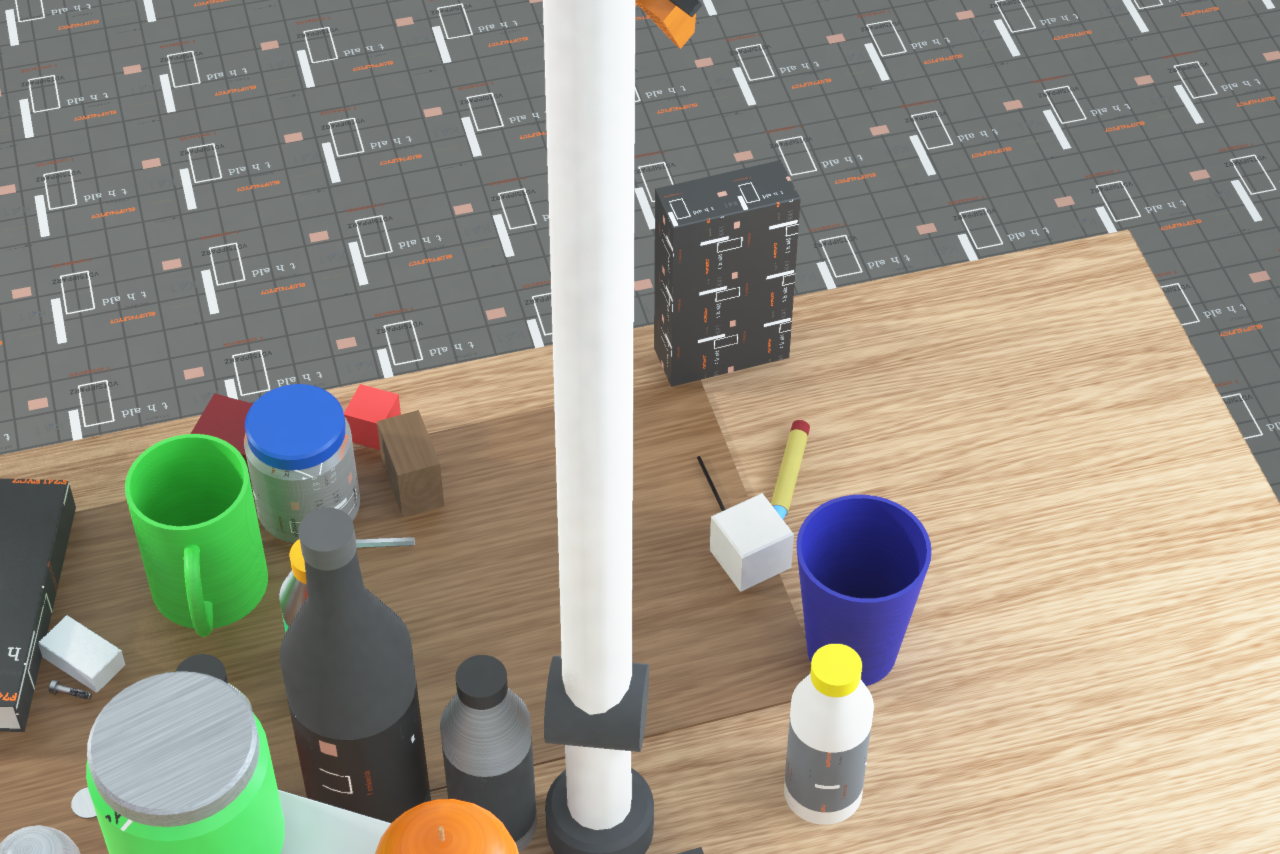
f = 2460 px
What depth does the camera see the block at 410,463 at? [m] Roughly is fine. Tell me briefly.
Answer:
Around 1.7m.
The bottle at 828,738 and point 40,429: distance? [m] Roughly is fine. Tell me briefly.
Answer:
About 1.6m.
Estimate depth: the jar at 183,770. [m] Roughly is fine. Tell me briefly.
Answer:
The camera is 1.2m from the jar at 183,770.
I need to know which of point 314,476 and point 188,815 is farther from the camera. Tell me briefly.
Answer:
point 314,476
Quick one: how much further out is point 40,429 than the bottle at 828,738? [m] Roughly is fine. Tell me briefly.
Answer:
Approximately 1.3m.
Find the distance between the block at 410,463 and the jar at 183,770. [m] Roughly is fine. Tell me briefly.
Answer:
I'd say 0.5m.
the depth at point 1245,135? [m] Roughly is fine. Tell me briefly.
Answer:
3.1m from the camera.
